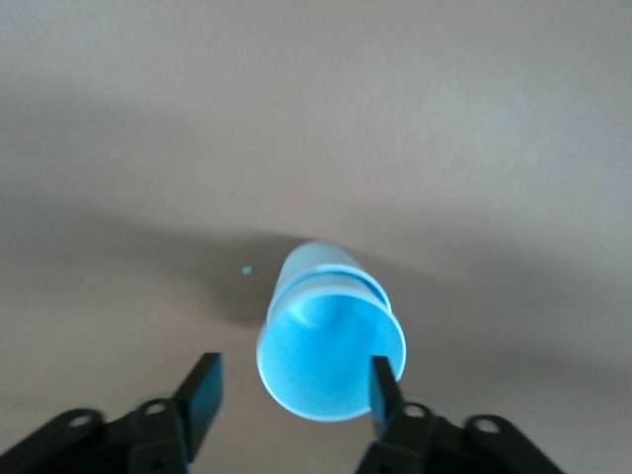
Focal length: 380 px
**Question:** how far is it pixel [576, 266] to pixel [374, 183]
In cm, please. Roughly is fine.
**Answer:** 19 centimeters.

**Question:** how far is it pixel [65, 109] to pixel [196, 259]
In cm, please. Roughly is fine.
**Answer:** 13 centimeters.

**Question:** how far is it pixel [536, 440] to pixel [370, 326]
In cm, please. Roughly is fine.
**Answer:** 26 centimeters.

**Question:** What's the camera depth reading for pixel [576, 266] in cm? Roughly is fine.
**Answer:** 32 centimeters.

